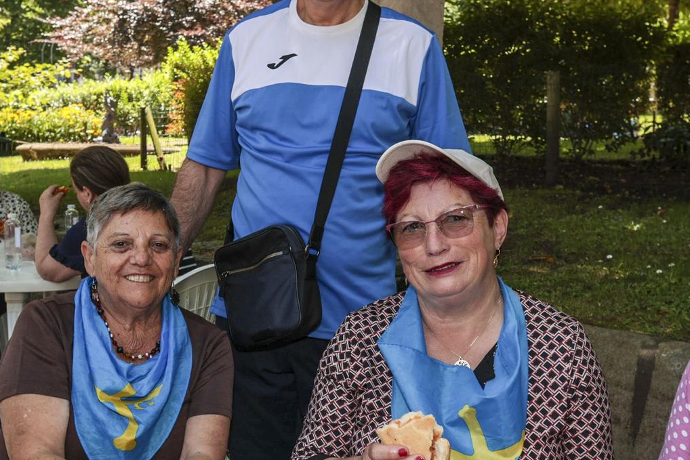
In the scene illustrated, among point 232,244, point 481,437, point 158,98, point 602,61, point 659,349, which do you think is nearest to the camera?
point 481,437

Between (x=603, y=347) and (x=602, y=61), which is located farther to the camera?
(x=602, y=61)

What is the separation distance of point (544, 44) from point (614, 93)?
0.86 m

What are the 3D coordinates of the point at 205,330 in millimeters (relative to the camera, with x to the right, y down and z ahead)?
(-421, 303, 2609)

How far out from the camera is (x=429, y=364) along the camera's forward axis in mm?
2299

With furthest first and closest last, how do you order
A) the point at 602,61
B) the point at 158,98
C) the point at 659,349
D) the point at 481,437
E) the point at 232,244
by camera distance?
the point at 158,98 > the point at 602,61 > the point at 659,349 > the point at 232,244 > the point at 481,437

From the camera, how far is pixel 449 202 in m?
2.30

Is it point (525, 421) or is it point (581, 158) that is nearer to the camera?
point (525, 421)

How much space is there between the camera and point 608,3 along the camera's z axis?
14.7 m

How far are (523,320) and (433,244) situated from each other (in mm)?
320

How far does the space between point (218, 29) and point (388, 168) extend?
21591mm

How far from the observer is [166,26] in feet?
78.4

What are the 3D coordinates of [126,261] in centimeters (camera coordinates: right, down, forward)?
(-62, 9, 245)

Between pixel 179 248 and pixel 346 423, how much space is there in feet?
2.43

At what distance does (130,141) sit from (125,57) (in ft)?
16.6

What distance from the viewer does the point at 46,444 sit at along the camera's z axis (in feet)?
7.51

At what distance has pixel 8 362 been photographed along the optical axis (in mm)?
2383

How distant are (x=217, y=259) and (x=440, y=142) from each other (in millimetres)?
815

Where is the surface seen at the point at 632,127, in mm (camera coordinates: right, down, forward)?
(2955, -1040, 9488)

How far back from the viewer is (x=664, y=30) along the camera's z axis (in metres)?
9.97

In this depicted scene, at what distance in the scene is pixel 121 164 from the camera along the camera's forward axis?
444 cm

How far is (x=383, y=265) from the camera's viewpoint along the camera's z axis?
9.46ft
